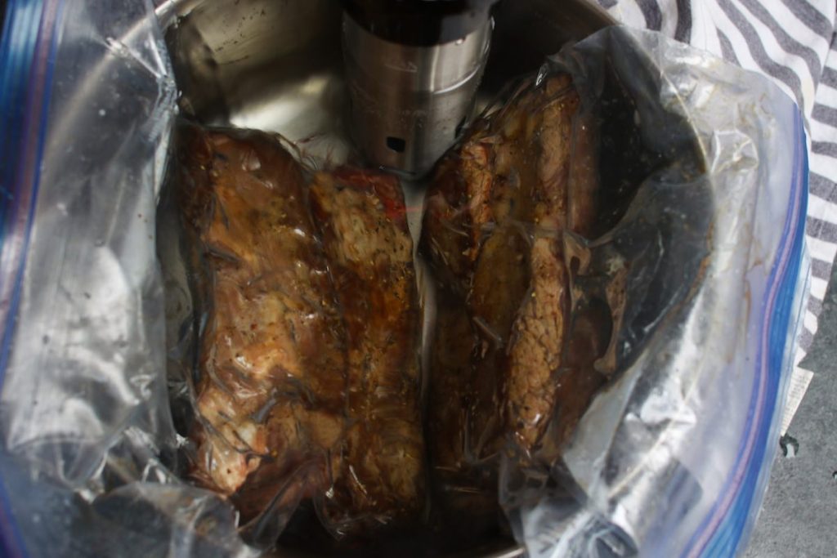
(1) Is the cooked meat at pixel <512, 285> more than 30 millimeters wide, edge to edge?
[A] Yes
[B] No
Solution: A
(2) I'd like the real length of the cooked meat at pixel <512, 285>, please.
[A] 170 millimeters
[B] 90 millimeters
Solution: A
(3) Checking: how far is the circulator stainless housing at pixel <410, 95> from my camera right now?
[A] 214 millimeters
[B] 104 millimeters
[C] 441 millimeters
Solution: C
